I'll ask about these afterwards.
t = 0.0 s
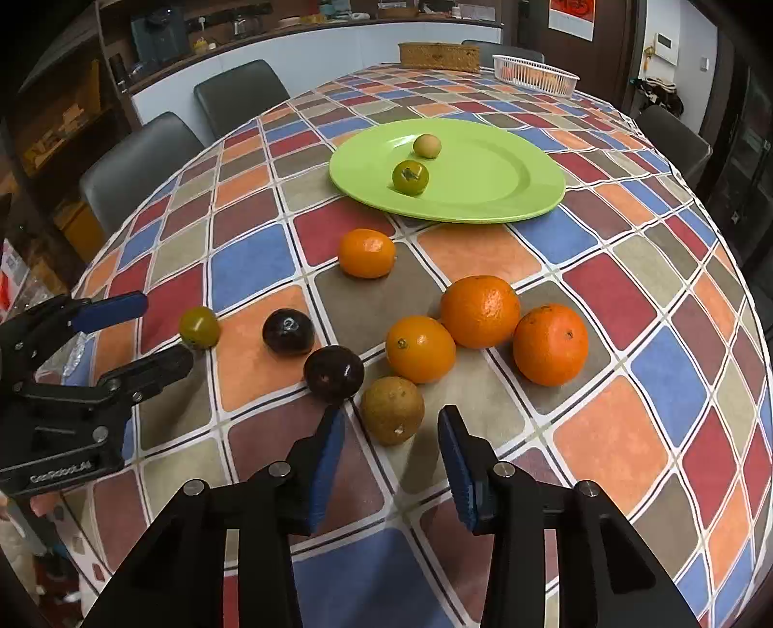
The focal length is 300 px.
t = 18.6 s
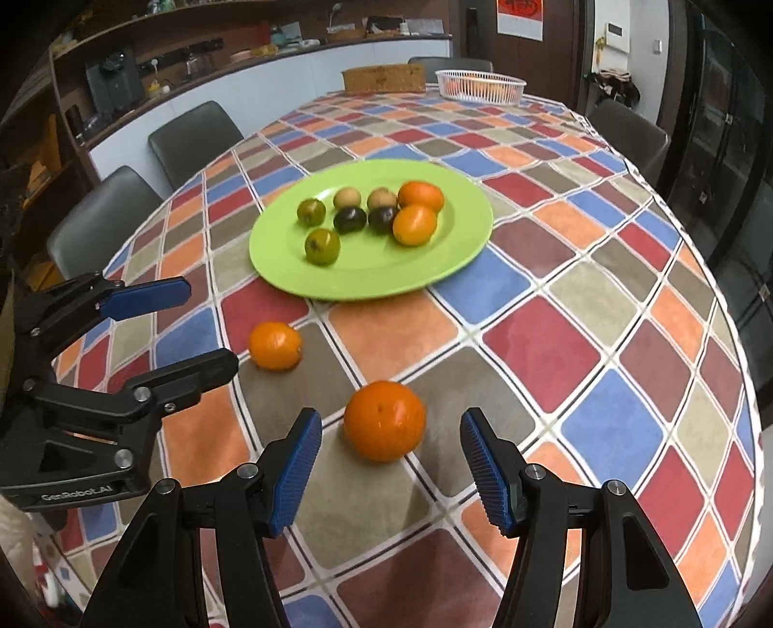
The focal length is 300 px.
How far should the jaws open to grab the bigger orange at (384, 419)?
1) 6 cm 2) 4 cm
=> 2
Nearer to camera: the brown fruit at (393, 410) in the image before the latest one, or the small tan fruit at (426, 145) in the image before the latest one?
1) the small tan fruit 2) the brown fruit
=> 2
